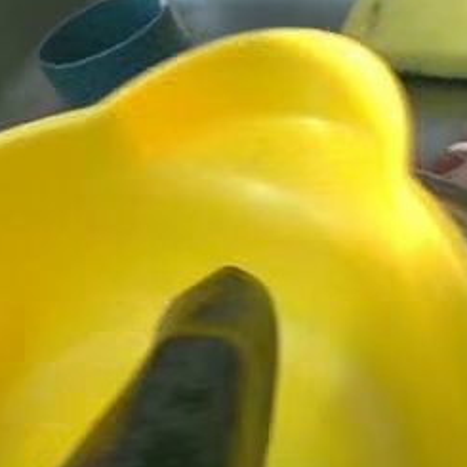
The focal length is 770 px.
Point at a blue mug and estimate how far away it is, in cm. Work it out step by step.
Location: (145, 37)
Opposite edges: (47, 79), (169, 8)
Size in pixels = √((169 − 47)² + (79 − 8)²) = 141 px
Actual size ≈ 7.4 cm
Distance from the camera = focal length × actual size ÷ size in pixels = 770 × 7.4 ÷ 141 = 40.4 cm
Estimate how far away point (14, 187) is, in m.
0.138
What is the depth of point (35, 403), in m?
0.144
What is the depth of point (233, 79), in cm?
13.9
